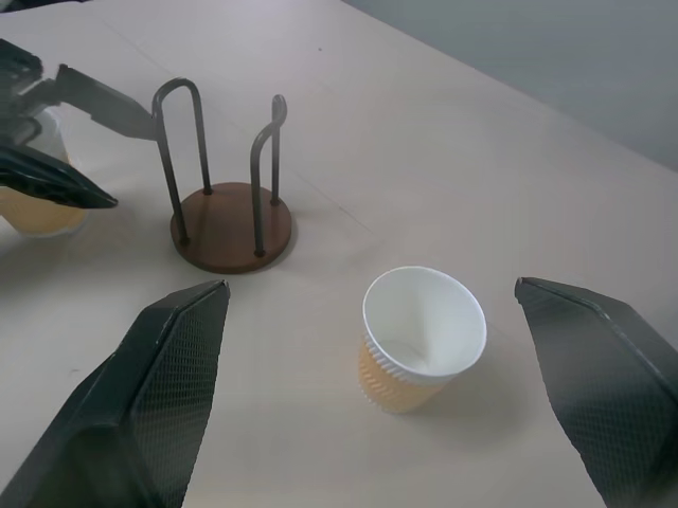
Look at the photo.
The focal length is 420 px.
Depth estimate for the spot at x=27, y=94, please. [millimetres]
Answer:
245 mm
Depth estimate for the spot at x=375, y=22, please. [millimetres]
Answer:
741 mm
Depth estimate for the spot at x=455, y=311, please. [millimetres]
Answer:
263 mm
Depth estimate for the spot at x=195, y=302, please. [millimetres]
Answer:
82 mm
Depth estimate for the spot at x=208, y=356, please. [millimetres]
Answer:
87 mm
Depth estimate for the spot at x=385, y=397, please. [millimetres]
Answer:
266 mm
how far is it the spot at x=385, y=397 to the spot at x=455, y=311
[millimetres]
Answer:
70 mm
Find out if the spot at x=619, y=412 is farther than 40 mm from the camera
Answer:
Yes
